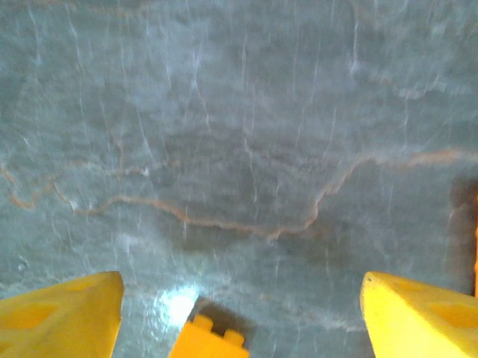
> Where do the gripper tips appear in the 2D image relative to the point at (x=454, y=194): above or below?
below
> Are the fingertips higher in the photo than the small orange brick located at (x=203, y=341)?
yes
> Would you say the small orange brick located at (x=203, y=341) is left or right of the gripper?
left
